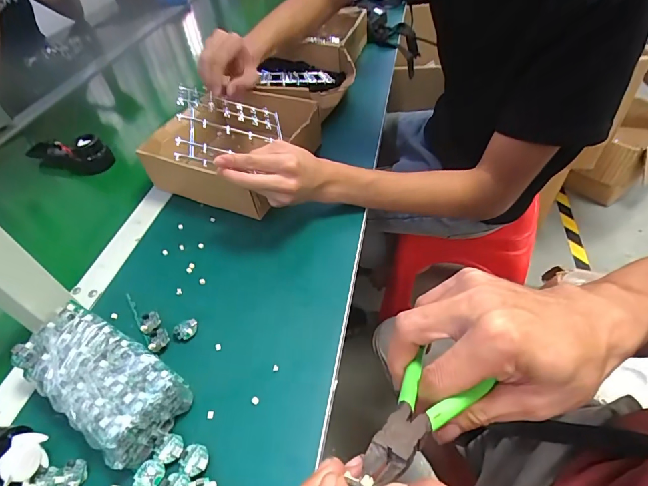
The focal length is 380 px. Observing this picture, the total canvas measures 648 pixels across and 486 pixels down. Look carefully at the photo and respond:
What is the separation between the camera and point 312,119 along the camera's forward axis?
0.579 m

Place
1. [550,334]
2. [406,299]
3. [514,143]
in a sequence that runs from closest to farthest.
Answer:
[550,334], [514,143], [406,299]

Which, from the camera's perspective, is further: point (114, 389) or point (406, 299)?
point (406, 299)

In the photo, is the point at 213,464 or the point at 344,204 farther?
the point at 344,204

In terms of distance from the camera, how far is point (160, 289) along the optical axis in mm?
452

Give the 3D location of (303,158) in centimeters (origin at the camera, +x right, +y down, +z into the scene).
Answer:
(-2.4, -9.9, 44.1)

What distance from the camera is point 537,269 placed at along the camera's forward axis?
4.253 ft

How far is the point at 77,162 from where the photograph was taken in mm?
612

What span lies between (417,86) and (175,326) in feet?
2.836

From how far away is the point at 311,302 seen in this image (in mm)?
439

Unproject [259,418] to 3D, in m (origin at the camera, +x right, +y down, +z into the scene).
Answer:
(-0.060, 0.164, 0.352)

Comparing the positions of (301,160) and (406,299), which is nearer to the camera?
(301,160)

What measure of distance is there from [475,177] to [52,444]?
55.9 cm

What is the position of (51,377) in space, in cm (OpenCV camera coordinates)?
(-24.7, 12.1, 33.9)

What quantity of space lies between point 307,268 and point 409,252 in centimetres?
54.8

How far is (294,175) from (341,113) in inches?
12.98

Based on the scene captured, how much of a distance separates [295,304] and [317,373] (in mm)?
86

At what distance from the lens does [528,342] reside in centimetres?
19.8

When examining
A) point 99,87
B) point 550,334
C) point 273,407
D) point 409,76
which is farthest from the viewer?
point 99,87

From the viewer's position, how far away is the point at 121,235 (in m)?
0.527

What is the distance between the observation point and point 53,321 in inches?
14.91

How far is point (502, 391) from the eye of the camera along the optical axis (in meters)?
0.216

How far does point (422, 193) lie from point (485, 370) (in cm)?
34.0
